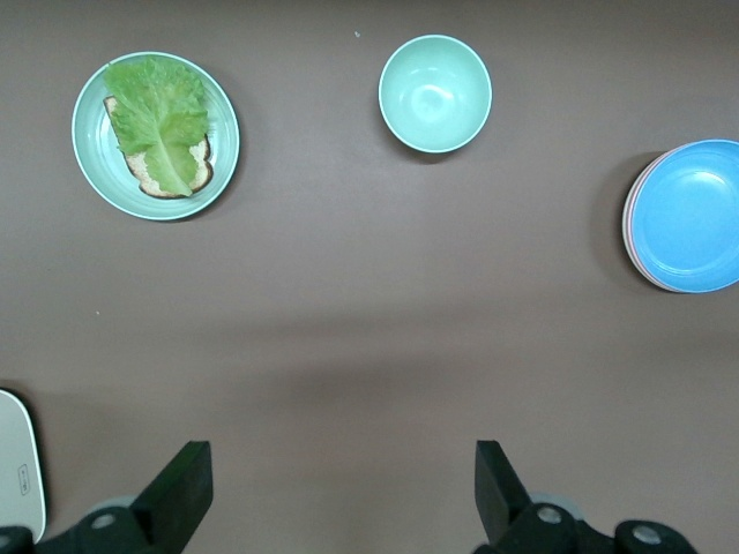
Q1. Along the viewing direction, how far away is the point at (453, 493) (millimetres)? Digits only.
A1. 646

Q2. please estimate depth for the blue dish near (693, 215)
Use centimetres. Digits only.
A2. 60.5

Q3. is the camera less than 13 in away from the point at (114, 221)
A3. no

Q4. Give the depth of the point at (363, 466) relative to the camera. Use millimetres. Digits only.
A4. 633

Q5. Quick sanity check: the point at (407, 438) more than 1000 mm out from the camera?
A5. no

